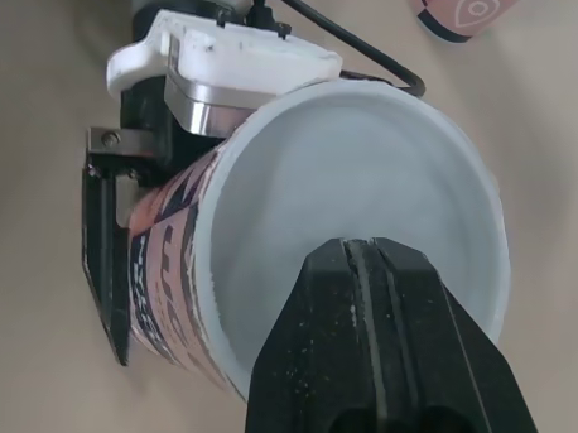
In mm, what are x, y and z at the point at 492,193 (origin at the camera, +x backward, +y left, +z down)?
(-107, -45, -5)

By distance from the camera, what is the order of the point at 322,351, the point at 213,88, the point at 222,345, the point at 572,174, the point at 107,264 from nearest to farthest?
the point at 322,351 < the point at 222,345 < the point at 213,88 < the point at 107,264 < the point at 572,174

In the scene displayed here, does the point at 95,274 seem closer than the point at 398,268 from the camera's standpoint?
No

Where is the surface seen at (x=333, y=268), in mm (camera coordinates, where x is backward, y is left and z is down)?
(-76, -7, 8)

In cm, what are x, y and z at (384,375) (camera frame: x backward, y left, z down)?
(-6.0, -1.2, 1.9)

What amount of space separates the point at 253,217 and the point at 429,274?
0.04 m

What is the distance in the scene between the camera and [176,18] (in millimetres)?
162

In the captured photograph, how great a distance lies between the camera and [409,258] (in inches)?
3.15

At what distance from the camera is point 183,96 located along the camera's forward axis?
5.82 inches

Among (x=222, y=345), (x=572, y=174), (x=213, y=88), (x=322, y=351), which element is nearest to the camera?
(x=322, y=351)

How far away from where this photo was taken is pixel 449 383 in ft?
0.19

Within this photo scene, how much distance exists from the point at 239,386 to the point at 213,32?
10.5 cm

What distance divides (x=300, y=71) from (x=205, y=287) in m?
0.08

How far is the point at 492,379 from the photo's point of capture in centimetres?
6.1

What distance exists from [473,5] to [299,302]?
11.63 inches

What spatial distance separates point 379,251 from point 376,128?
3.2 centimetres

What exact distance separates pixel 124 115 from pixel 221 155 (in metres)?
0.12

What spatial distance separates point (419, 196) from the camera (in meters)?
0.11

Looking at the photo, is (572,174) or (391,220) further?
(572,174)

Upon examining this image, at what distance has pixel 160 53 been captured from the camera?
0.17 m

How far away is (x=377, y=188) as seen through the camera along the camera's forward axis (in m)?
0.11

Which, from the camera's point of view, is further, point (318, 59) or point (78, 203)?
point (78, 203)

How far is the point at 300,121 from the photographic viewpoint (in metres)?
0.10
